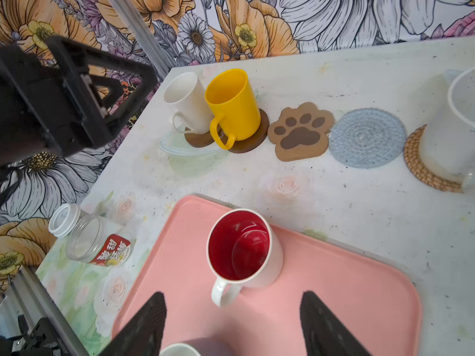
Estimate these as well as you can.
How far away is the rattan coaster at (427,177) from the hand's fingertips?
~31.2 centimetres
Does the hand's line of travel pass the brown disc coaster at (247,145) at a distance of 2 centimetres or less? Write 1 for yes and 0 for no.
0
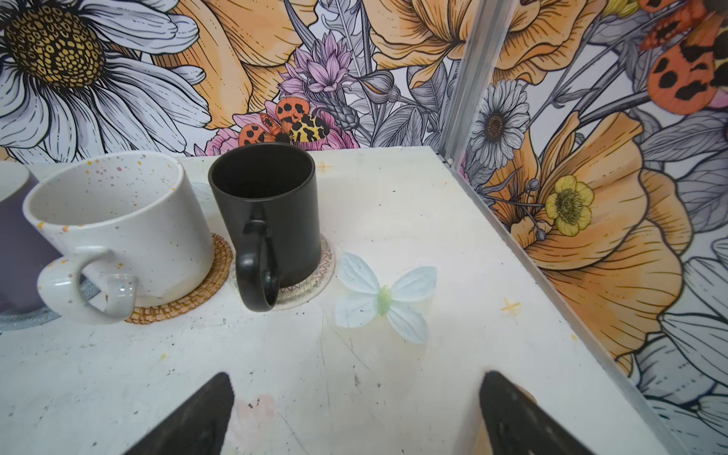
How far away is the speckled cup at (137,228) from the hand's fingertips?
~16.8 centimetres
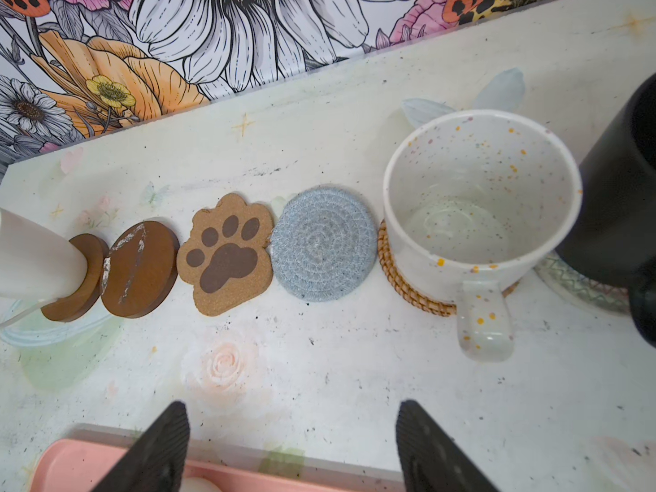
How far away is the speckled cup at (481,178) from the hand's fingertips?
~20.0 centimetres
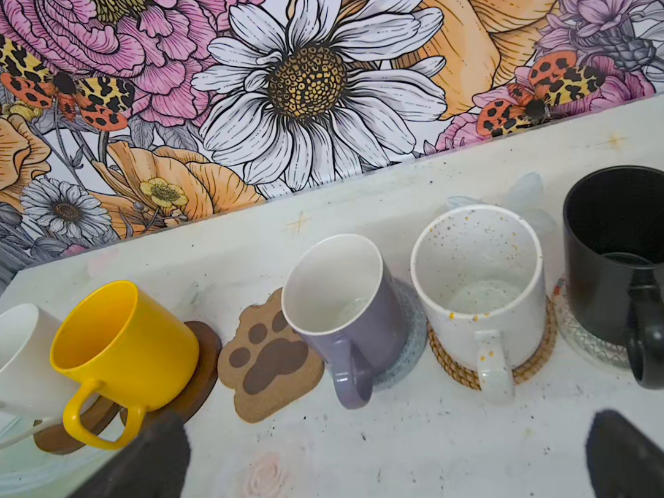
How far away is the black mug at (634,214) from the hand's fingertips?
~28.0 centimetres
